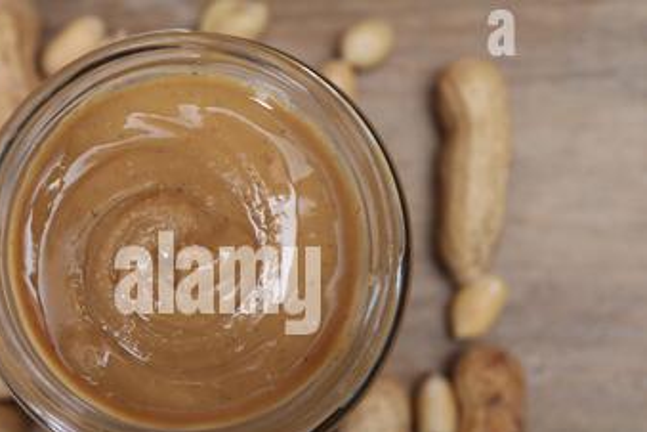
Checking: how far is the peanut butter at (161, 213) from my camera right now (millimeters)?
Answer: 248 mm
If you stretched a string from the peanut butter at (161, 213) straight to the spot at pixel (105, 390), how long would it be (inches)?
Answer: 1.2 in
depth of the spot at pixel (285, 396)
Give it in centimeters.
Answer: 25.3 cm
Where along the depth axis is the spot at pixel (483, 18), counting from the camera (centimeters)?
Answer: 29.6 cm
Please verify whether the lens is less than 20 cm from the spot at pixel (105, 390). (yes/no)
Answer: no
